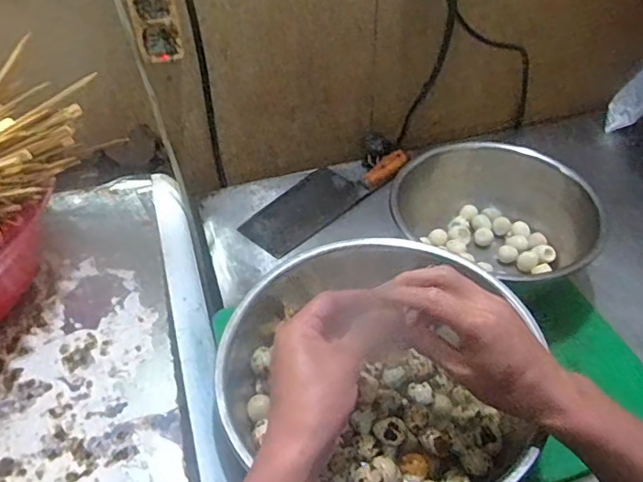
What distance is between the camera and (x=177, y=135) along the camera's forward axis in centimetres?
85.3

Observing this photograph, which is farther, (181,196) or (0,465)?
(181,196)

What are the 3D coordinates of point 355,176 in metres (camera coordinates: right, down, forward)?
(0.057, -0.107, 0.908)

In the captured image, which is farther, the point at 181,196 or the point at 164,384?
the point at 181,196

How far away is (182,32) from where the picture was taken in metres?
0.723

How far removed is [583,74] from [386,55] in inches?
16.76

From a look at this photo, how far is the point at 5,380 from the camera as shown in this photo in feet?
1.839

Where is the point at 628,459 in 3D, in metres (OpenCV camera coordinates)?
(0.228, 0.162, 0.394)

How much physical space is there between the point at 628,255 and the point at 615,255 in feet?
0.077

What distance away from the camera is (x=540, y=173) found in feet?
2.411

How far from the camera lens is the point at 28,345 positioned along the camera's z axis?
0.592m

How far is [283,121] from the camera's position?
0.889m

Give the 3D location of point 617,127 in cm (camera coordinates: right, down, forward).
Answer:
(56.1, -21.5, 100.7)

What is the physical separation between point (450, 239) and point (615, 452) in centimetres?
39.6

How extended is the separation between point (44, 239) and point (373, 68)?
529 mm

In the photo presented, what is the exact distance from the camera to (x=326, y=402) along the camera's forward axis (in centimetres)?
40.2

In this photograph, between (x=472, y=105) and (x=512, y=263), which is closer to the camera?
(x=512, y=263)

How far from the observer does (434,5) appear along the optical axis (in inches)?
31.36

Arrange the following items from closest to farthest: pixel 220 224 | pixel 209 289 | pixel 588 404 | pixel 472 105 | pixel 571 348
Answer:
1. pixel 588 404
2. pixel 571 348
3. pixel 209 289
4. pixel 220 224
5. pixel 472 105

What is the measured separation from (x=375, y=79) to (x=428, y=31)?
0.108 m

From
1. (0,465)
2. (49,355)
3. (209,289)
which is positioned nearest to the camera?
(0,465)

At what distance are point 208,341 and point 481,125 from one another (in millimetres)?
665

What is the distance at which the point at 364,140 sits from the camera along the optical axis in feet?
3.074
